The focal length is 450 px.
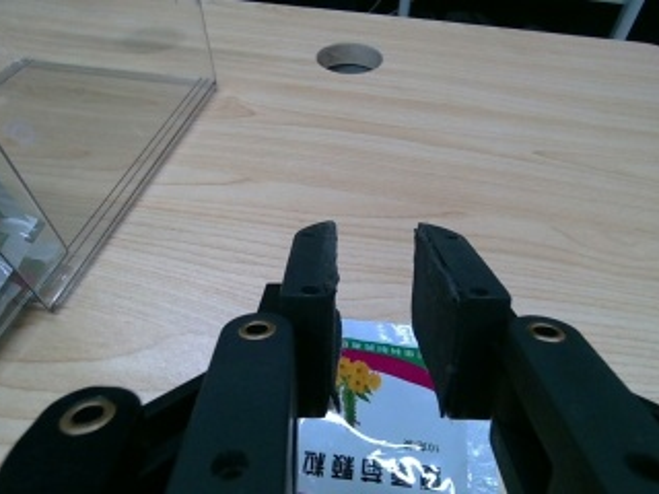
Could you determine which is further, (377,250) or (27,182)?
(377,250)

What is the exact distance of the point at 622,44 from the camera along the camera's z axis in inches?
14.15

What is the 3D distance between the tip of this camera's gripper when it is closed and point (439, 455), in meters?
0.073

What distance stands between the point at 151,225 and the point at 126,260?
0.90 inches

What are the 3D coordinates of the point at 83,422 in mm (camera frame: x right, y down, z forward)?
(-32, 23, 58)

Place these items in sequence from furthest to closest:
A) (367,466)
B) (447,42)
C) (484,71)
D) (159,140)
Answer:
(447,42)
(484,71)
(159,140)
(367,466)

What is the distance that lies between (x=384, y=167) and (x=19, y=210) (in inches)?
6.75

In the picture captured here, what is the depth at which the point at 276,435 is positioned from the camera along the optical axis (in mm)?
52

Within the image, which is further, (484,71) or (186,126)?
(484,71)

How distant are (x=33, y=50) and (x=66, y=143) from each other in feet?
0.116

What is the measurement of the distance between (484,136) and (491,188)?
0.048 meters

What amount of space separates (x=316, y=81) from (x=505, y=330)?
0.906 feet

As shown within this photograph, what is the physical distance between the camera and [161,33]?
0.233m

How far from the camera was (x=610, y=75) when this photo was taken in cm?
32.6

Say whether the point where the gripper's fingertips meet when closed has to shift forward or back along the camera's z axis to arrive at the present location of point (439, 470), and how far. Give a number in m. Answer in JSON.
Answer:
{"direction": "forward", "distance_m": 0.028}

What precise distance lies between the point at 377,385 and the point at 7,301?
0.143m

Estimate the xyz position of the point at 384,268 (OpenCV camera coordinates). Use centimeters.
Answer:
(2.5, 1.0, 20.5)

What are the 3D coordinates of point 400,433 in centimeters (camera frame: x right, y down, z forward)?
(2.3, 6.1, 14.7)

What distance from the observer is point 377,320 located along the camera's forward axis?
18.7 centimetres

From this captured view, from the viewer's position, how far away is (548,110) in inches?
11.55

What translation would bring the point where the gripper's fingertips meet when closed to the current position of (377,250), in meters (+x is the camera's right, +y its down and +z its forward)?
(0.012, -0.005, 0.100)

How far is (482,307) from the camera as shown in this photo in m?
0.074

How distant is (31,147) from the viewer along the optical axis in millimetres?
163

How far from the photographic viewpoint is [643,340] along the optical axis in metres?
0.182

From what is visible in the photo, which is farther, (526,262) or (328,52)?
(328,52)

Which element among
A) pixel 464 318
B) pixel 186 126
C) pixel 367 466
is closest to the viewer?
pixel 464 318

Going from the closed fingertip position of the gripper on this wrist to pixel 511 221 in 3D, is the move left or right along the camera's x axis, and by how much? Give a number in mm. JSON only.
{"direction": "right", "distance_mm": 82}
